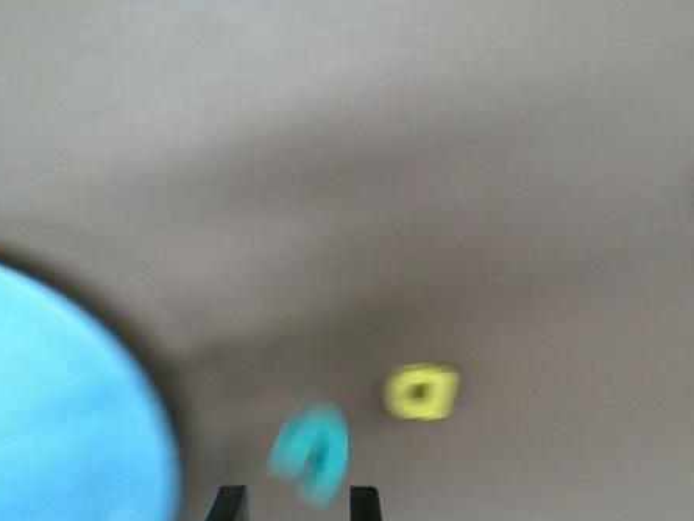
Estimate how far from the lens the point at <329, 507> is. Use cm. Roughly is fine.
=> Roughly 30 centimetres.
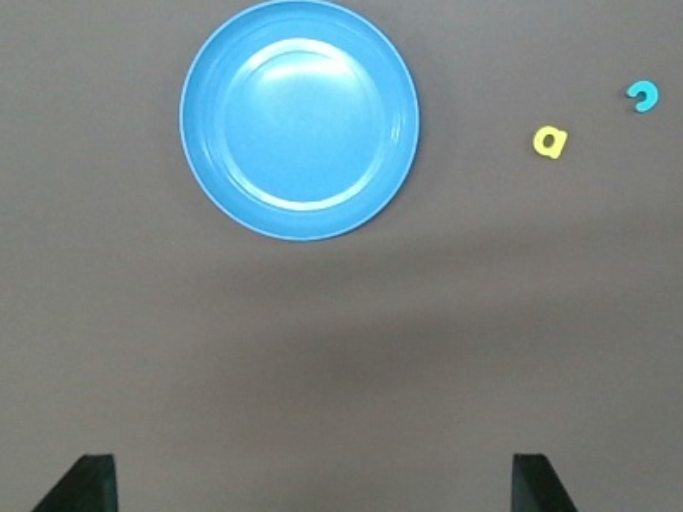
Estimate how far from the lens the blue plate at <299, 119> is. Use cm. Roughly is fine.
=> Roughly 56 centimetres.
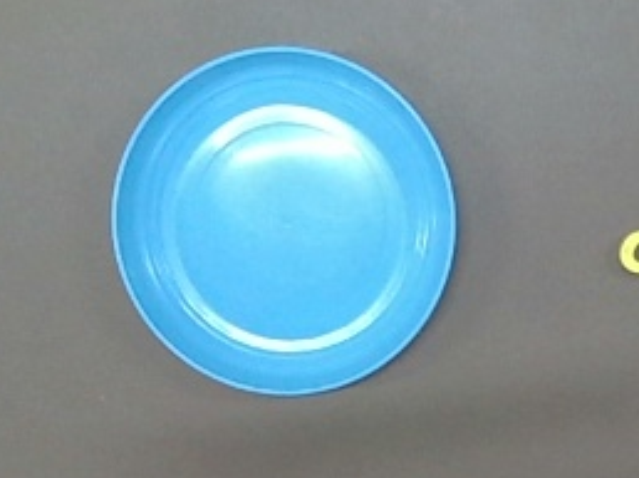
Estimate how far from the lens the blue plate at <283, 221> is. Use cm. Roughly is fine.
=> Roughly 57 centimetres.
